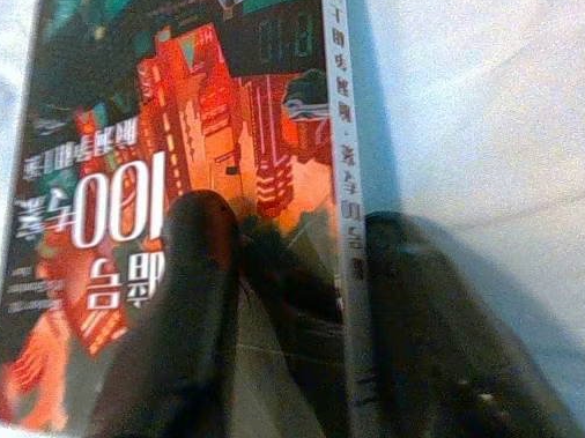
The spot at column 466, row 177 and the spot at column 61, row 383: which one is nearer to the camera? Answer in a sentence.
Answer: It looks like the spot at column 466, row 177 is nearer.
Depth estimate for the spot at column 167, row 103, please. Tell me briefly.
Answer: About 13.3 cm.
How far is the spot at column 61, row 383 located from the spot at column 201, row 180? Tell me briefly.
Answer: Roughly 8.0 cm in a straight line.
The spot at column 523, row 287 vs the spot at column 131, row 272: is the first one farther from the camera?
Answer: No
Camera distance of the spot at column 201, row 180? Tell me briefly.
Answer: Roughly 12.0 cm.
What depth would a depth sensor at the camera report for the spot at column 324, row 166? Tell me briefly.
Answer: Somewhere near 9.6 cm.
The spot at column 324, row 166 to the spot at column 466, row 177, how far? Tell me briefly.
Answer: About 2.7 cm apart.
